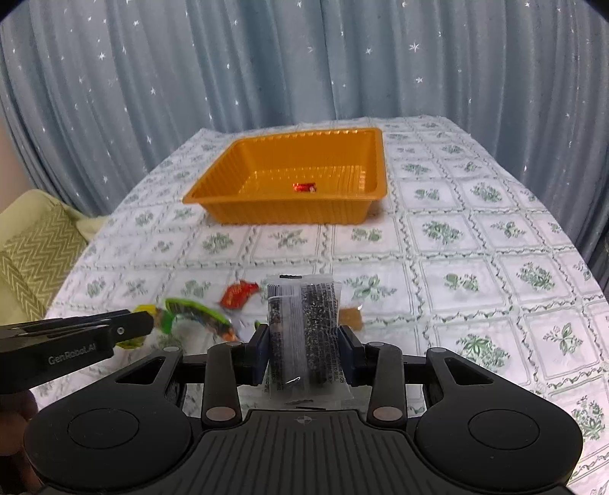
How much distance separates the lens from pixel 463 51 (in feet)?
1.903

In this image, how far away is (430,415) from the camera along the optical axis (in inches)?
2.09

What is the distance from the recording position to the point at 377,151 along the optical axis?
1.225 feet

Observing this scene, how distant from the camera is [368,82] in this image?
2.321 ft

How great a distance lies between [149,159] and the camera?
899 millimetres

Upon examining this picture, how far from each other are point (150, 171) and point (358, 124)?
2.521 ft

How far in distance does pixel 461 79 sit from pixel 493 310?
2.619 feet

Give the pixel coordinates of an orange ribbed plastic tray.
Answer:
(213, 194)

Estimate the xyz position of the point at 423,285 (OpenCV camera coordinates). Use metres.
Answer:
(0.124, 0.023, 0.276)

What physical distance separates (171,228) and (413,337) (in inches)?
15.83

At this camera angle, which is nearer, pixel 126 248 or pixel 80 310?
pixel 80 310

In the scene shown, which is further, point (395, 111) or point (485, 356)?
point (395, 111)

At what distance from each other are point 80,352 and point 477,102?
106.0cm

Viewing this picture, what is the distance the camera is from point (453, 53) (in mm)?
583

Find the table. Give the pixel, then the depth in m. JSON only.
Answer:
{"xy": [476, 244], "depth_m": 0.304}

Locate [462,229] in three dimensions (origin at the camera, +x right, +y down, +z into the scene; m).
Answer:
(0.206, -0.044, 0.327)

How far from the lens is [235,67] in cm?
69.3

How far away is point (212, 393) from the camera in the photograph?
2.54 inches

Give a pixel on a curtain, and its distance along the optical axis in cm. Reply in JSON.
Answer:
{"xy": [267, 65], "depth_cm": 71.8}

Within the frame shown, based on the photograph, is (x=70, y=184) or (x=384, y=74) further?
(x=70, y=184)

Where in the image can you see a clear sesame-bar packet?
(303, 335)
